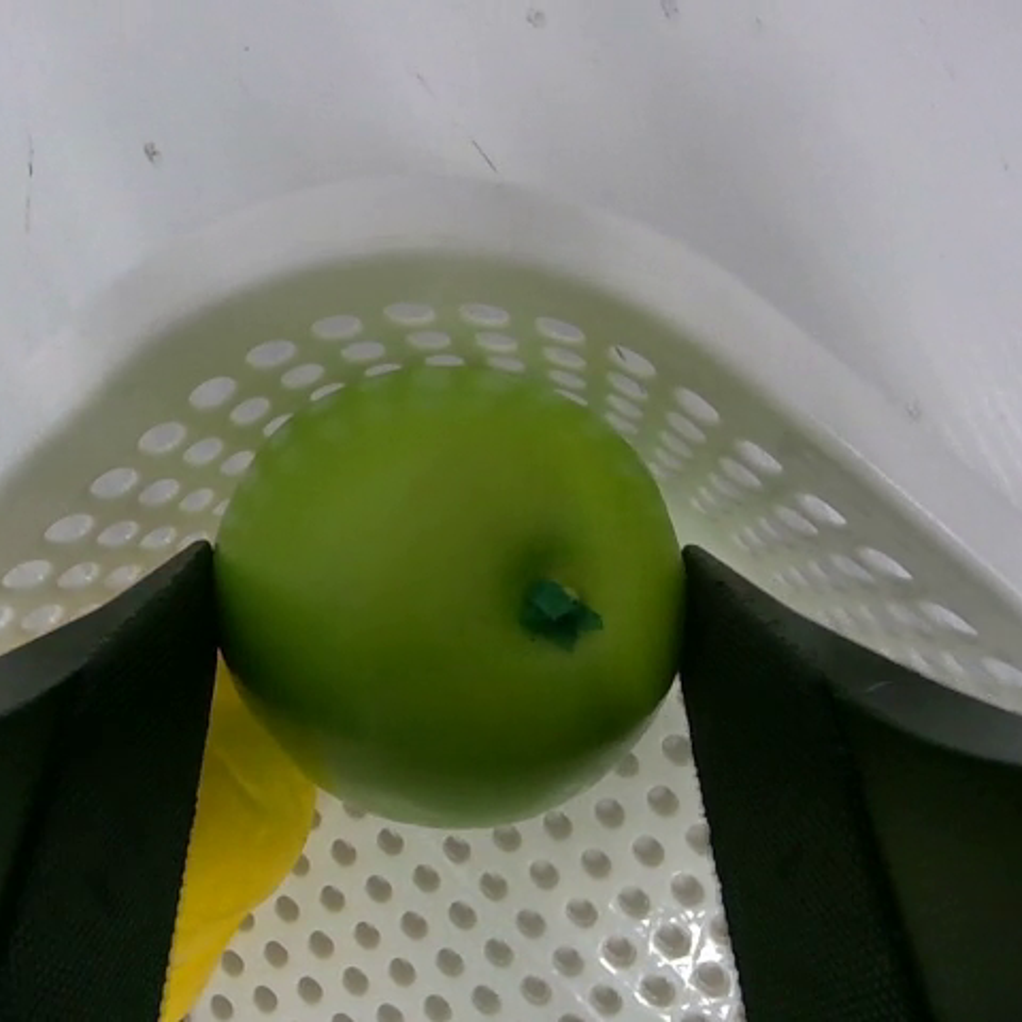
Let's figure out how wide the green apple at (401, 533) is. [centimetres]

Approx. 7.1 cm.

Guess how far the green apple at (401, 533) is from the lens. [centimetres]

Approx. 11.1 cm.

